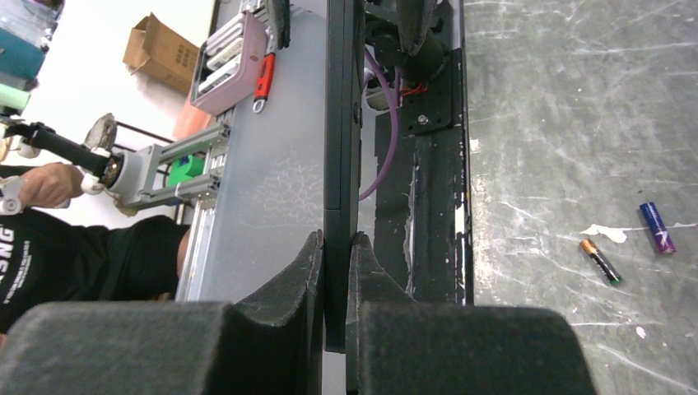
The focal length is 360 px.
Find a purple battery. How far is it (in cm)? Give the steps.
Position in the image: (663, 240)
Opposite edges: (645, 203), (669, 253)
Span in the image = sqrt((669 - 645)**2 + (253 - 203)**2) = 55 px
Actual span ~ 4.3 cm
Depth = focal length * actual span / span in the image = 360 * 4.3 / 55 = 28.1 cm
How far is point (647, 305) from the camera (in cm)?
28.6
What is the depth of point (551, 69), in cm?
39.2
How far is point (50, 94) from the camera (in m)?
2.137
